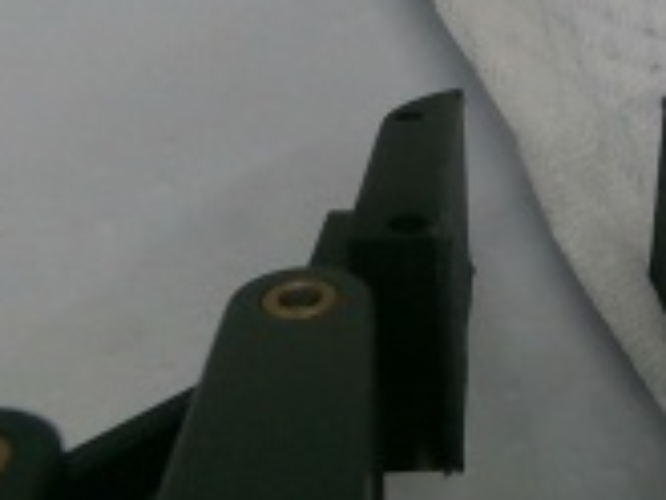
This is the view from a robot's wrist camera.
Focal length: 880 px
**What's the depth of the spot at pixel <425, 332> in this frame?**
7.8 cm

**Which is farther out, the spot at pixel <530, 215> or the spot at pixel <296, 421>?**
the spot at pixel <530, 215>

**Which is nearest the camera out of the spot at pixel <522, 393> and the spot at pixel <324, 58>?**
the spot at pixel <522, 393>

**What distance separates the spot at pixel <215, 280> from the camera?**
11.7 cm

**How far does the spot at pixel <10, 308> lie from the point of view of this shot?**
11.9 cm

